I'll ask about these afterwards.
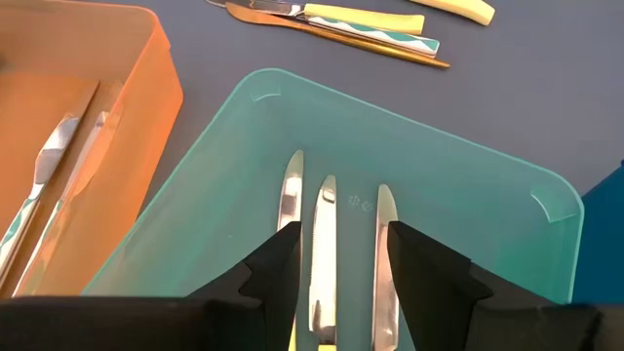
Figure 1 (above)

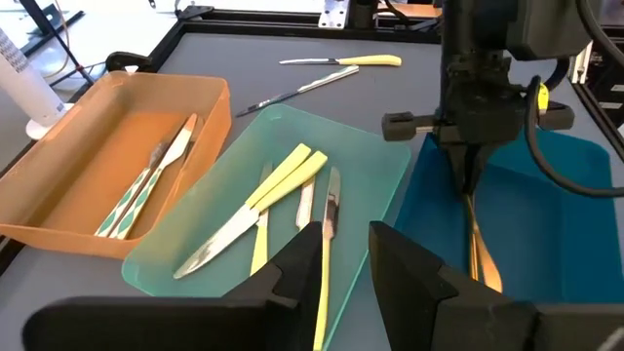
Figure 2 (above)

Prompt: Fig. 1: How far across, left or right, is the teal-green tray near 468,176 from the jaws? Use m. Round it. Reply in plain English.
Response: Looks like 0.08 m right.

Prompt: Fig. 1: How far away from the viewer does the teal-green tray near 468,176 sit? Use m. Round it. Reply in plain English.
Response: Estimated at 0.18 m.

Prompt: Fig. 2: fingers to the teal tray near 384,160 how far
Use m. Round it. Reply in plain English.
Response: The gap is 0.32 m.

